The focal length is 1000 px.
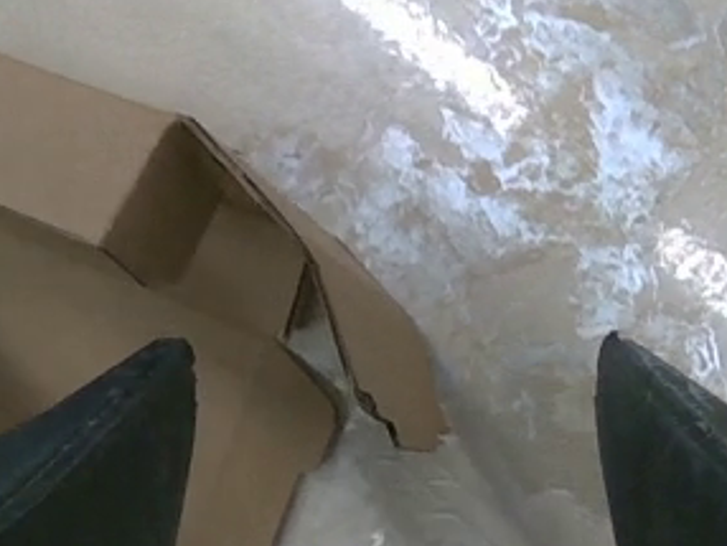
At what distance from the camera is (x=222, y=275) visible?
0.233m

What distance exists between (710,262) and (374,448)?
0.269 ft

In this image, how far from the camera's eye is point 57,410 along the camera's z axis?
0.373 ft

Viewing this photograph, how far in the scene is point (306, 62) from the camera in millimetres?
235

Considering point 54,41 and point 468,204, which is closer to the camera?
point 468,204

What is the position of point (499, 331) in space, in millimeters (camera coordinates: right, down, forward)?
(30, 12, 217)

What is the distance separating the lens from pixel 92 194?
147mm

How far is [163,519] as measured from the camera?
0.133 m

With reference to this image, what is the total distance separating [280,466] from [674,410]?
0.130 metres

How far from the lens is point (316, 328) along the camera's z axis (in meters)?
0.228

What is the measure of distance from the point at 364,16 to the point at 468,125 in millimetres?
37

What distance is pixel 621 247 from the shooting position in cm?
21.2

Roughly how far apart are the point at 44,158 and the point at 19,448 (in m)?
0.062

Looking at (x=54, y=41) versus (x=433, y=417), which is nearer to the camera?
(x=433, y=417)

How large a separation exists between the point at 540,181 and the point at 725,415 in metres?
0.115

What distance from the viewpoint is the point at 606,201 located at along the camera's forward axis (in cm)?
21.4

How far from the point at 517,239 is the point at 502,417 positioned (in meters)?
0.039

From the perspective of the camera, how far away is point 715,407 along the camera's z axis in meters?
0.111

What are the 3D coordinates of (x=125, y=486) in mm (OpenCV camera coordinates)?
(-27, 24, 116)

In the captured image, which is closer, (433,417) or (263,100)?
(433,417)

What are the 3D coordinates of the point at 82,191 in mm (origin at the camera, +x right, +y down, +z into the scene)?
(-41, -12, 147)
